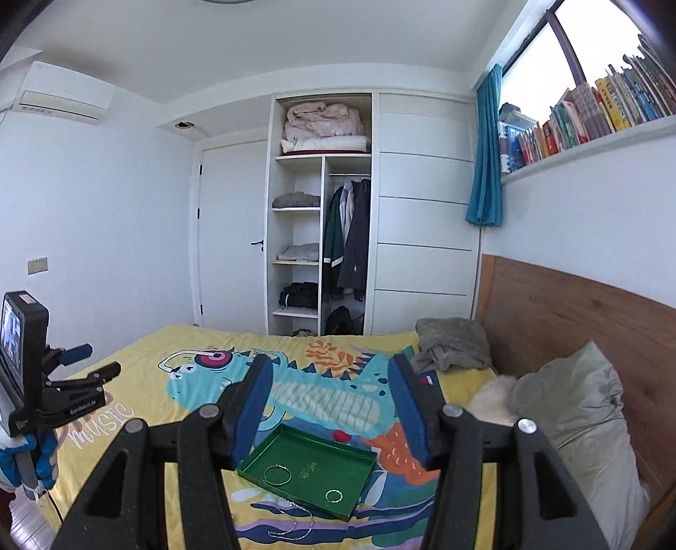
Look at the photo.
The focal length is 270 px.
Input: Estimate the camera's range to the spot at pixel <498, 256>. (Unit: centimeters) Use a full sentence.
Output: Looking through the camera, the spot at pixel <498, 256> is about 122.6 centimeters away.
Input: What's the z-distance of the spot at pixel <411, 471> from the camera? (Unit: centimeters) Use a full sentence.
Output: The z-distance from the camera to the spot at pixel <411, 471> is 51.3 centimeters.
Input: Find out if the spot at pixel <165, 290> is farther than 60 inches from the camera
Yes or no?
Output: Yes
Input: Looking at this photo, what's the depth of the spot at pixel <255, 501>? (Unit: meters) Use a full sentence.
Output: Seen from the camera, the spot at pixel <255, 501> lies at a depth of 0.426 meters.
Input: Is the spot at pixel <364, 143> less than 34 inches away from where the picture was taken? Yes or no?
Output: No
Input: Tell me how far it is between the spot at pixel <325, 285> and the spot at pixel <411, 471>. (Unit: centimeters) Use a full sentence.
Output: A string stretched from the spot at pixel <325, 285> to the spot at pixel <411, 471> would measure 145.6 centimeters.
